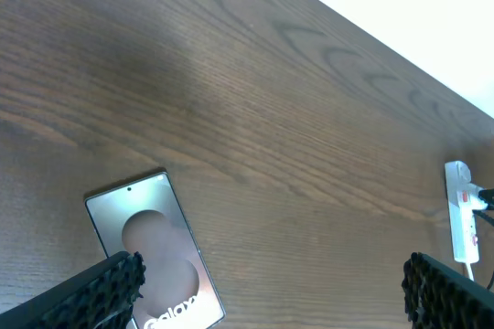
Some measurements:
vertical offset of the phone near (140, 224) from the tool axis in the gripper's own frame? It's 10.0 cm down.
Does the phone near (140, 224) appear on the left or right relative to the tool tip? Left, judging by the image.
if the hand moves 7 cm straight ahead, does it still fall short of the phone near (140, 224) Yes.
